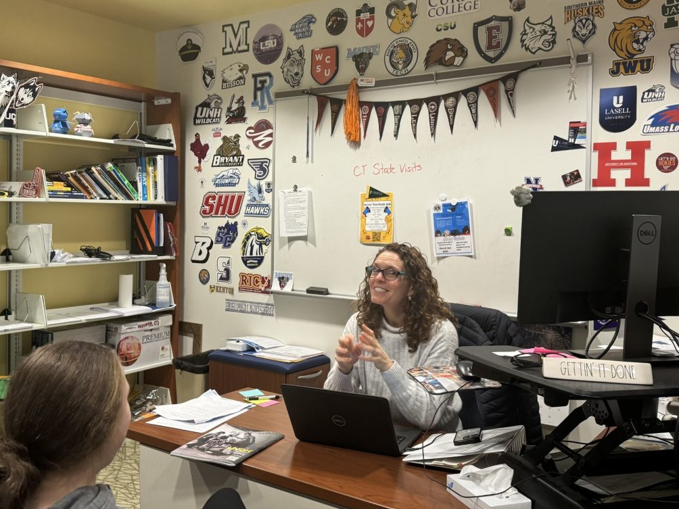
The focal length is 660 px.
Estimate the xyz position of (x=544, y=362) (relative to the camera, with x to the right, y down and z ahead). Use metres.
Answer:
(0.44, 0.23, 1.43)

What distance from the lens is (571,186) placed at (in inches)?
125

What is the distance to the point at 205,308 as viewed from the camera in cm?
451

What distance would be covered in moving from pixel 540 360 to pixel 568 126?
6.50 ft

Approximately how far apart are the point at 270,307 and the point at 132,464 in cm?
123

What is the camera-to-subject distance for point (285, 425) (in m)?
2.07

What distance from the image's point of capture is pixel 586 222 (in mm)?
1562

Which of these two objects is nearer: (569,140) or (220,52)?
(569,140)

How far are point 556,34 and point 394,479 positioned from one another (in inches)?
95.9

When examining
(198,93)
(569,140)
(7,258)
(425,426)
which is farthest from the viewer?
(198,93)

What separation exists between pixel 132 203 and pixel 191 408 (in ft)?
7.40

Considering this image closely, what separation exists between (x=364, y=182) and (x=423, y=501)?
246 centimetres

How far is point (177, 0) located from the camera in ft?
13.0

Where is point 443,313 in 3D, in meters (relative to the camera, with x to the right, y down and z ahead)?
(0.40, 0.23, 2.52)

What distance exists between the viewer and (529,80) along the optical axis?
10.8ft

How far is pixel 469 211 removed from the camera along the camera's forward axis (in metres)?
3.44

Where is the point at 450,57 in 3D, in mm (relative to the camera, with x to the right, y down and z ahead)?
(588, -1042, 3518)

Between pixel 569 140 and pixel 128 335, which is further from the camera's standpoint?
pixel 128 335

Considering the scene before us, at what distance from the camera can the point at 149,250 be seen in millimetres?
4369

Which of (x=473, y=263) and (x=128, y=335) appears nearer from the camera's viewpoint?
(x=473, y=263)

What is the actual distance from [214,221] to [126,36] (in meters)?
1.42

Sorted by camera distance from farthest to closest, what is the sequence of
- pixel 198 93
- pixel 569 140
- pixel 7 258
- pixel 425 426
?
pixel 198 93, pixel 7 258, pixel 569 140, pixel 425 426

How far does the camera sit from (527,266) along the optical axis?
1550 millimetres
